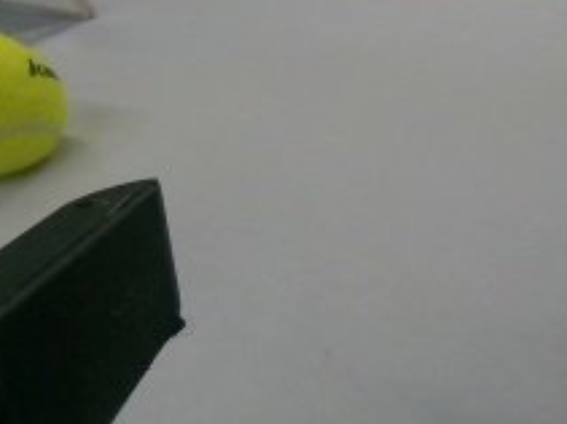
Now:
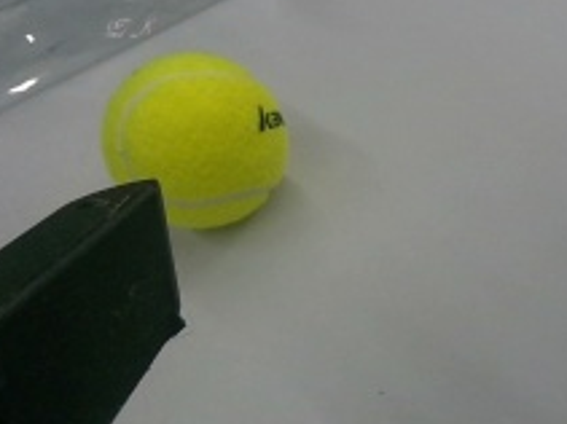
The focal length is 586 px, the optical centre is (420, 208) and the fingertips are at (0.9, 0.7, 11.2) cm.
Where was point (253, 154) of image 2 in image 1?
[27, 91]
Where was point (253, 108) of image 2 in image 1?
[23, 59]
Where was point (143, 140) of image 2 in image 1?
out of view
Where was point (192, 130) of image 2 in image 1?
out of view
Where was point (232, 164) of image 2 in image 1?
[7, 97]
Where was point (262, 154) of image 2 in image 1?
[35, 92]
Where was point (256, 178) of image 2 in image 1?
[34, 112]
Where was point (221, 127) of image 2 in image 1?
out of view
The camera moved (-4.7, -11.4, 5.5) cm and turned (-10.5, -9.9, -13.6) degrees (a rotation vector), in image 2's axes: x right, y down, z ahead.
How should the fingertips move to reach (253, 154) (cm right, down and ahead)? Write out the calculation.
Match in image 1: (27, 91)
Lens distortion: small
With the camera's turn undone = (27, 91) rotated by (10.5, 9.9, 13.6) degrees = (187, -87)
Shift in y = -87 - 154 = -241 px
Pixels from centre = -87 - 208 = -295 px
Depth = (focal length × move down - pixels from centre × move ahead) / shift = (586 × (-11.4) - (-295) × 5.5) / (-241) = (-6680.4 - (-1622.5)) / (-241) = -5057.9 / (-241) = 21.0 cm
Right of the camera = (x - centre x) × depth / focal length = (253 - 420) × 21.0 / 586 = -6.0 cm
Down from the camera = (y - centre y) × depth / focal length = (154 - 208) × 21.0 / 586 = -1.9 cm
From the fingertips = (right, down, depth) - fingertips = (-6.0, -1.9, 21.0) - (0.9, 0.7, 11.2) = (-6.9, -2.6, 9.8) cm
If I closed now, would that point be between the fingertips? no
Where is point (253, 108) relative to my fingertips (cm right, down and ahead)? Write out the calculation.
Match in image 1: (23, 59)
Lens distortion: small
With the camera's turn undone = (23, 59) rotated by (10.5, 9.9, 13.6) degrees = (188, -120)
Shift in y = -120 - 108 = -228 px
Pixels from centre = -120 - 208 = -328 px
Depth = (focal length × move down - pixels from centre × move ahead) / shift = (586 × (-11.4) - (-328) × 5.5) / (-228) = (-6680.4 - (-1804)) / (-228) = -4876.4 / (-228) = 21.4 cm
Right of the camera = (x - centre x) × depth / focal length = (253 - 420) × 21.4 / 586 = -6.1 cm
Down from the camera = (y - centre y) × depth / focal length = (108 - 208) × 21.4 / 586 = -3.7 cm
From the fingertips = (right, down, depth) - fingertips = (-6.1, -3.7, 21.4) - (0.9, 0.7, 11.2) = (-7.0, -4.4, 10.2) cm
If I closed now, would that point be between the fingertips? no
